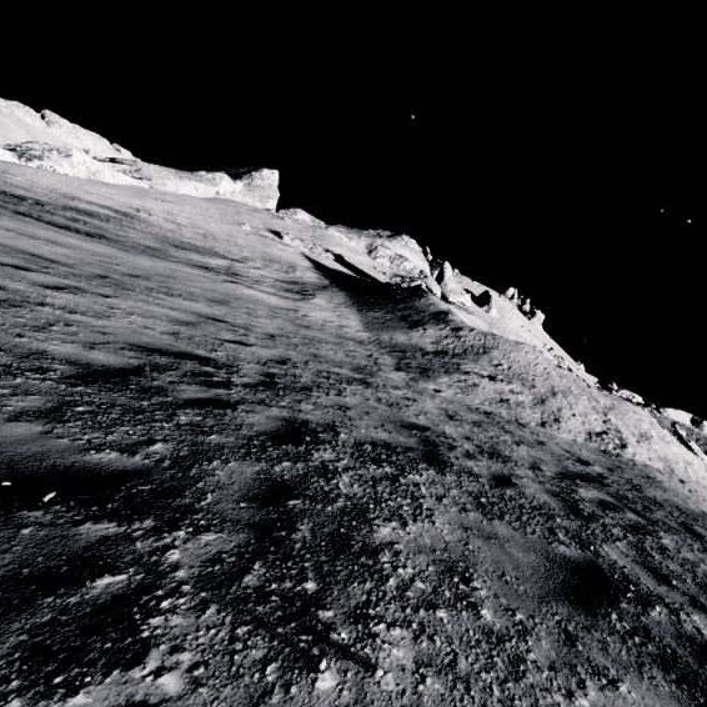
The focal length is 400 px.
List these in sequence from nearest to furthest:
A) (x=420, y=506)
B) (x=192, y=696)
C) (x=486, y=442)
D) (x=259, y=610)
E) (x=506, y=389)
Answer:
(x=192, y=696)
(x=259, y=610)
(x=420, y=506)
(x=486, y=442)
(x=506, y=389)

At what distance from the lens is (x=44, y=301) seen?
6279mm

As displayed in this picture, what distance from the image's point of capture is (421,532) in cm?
313

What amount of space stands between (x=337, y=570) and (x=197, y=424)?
2.23m

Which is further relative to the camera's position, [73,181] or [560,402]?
[73,181]

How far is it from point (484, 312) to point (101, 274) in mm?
49970

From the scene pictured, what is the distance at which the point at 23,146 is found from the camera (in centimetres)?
4162

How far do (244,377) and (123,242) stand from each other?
46.0 ft

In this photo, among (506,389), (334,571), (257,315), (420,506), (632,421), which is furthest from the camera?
(632,421)

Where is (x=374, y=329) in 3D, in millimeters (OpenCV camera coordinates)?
(1045, -1136, 19239)

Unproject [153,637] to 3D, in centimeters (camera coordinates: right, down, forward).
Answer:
(-78, 112, 157)

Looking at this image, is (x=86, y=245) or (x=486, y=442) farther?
(x=86, y=245)

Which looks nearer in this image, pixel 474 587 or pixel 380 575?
pixel 380 575

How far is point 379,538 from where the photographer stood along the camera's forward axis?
9.20 ft

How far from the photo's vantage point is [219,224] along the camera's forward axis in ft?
108

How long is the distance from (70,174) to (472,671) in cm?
3486

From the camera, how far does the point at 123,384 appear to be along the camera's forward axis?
14.6 ft

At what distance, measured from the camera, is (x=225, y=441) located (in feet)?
12.1

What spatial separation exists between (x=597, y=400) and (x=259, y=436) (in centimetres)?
2012

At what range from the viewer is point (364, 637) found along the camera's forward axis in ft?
6.08

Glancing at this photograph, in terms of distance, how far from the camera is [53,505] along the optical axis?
2.19 m

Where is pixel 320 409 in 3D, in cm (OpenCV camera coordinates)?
(-48, 84, 597)

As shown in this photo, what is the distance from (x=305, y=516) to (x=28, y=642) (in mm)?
1588
